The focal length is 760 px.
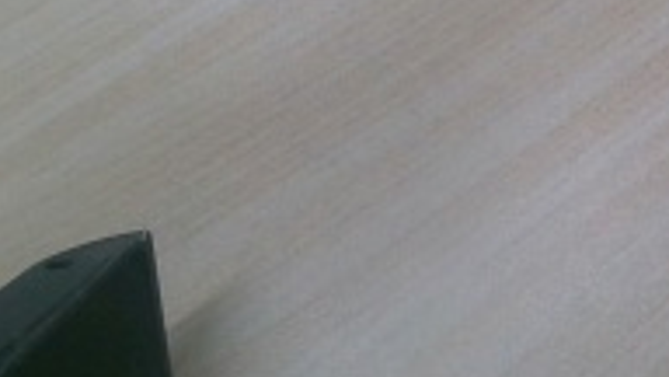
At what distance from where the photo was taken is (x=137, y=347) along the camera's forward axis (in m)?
0.086

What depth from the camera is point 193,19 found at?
13.2 cm

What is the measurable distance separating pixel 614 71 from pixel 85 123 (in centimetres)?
8.3

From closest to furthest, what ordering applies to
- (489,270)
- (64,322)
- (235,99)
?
(64,322)
(489,270)
(235,99)

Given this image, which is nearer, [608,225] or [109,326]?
[109,326]

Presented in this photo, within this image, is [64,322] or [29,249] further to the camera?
[29,249]

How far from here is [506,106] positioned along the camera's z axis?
11.5cm

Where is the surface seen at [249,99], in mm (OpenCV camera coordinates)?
(-13, -14, 123)

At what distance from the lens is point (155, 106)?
12.5 cm

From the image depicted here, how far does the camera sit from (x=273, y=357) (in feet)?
0.334

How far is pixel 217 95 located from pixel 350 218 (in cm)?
3.1

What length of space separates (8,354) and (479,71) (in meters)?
0.079

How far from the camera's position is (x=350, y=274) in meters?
0.106

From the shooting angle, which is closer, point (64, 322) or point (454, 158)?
point (64, 322)

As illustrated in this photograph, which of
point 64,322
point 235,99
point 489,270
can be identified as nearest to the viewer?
point 64,322

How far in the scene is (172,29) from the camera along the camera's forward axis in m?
0.132

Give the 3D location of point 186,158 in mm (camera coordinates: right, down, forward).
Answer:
(-22, -4, 119)

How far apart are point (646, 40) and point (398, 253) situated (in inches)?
2.15

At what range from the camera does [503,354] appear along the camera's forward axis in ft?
0.318

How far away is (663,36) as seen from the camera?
0.386ft

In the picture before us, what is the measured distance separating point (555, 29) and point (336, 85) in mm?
37

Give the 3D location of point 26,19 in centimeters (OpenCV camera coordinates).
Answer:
(-5.1, -2.8, 13.7)
